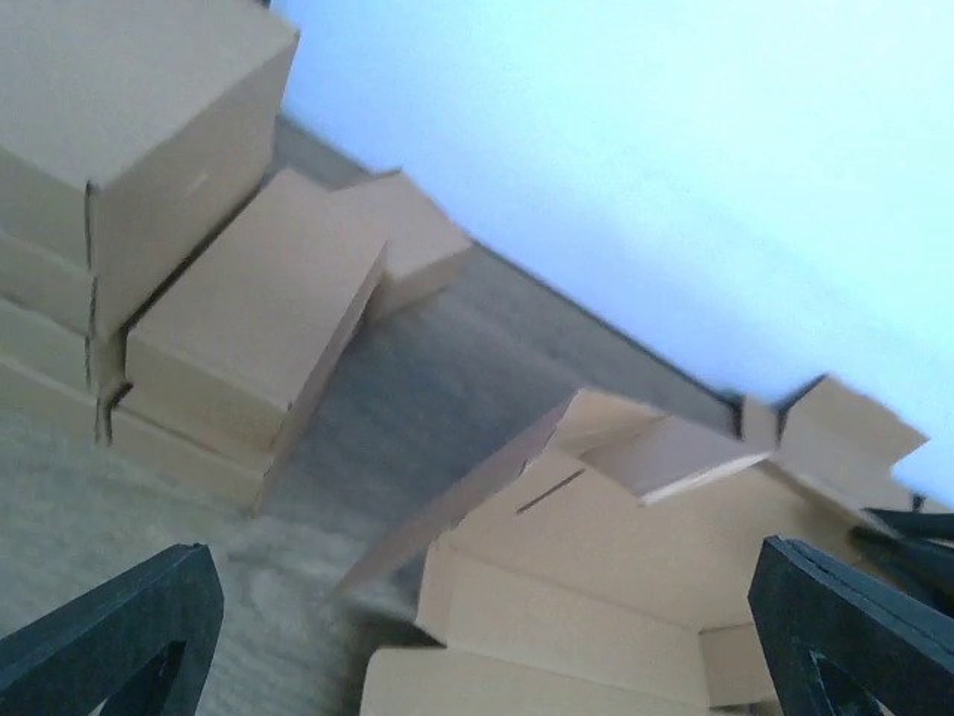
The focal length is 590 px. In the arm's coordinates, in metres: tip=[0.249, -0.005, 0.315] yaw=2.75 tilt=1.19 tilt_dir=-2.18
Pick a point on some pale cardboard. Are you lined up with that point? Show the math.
Pale cardboard: at (243, 342)
Spot straight below the gripper: below the image
Gap right in the image ≈ -0.050 m
Gap up in the image ≈ 0.187 m
Image right, in the arm's axes = (cos(yaw), sin(yaw)) = (cos(2.75), sin(2.75)) = (-0.924, 0.382)
Image up, in the arm's axes = (-sin(yaw), cos(yaw)) = (-0.382, -0.924)
Move = gap right × image right + gap up × image up = -0.050 × (-0.924, 0.382) + 0.187 × (-0.382, -0.924) = (-0.025, -0.192) m
New position = tip + move = (0.249, -0.005) + (-0.025, -0.192) = (0.224, -0.197) m
Distance to move = √((-0.025)² + (-0.192)²) = 0.194 m
Lined up (within 0.02 m)? 0.194 ≥ 0.02, so no
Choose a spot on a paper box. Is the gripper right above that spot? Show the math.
Paper box: at (84, 364)
Spot straight below the gripper: below the image
Gap right in the image ≈ -0.120 m
Gap up in the image ≈ 0.159 m
Image right, in the arm's axes = (cos(yaw), sin(yaw)) = (cos(2.75), sin(2.75)) = (-0.924, 0.382)
Image up, in the arm's axes = (-sin(yaw), cos(yaw)) = (-0.382, -0.924)
Move = gap right × image right + gap up × image up = -0.120 × (-0.924, 0.382) + 0.159 × (-0.382, -0.924) = (0.050, -0.193) m
New position = tip + move = (0.249, -0.005) + (0.050, -0.193) = (0.299, -0.198) m
Distance to move = √(0.050² + (-0.193)²) = 0.199 m
Lined up (within 0.02 m)? 0.199 ≥ 0.02, so no
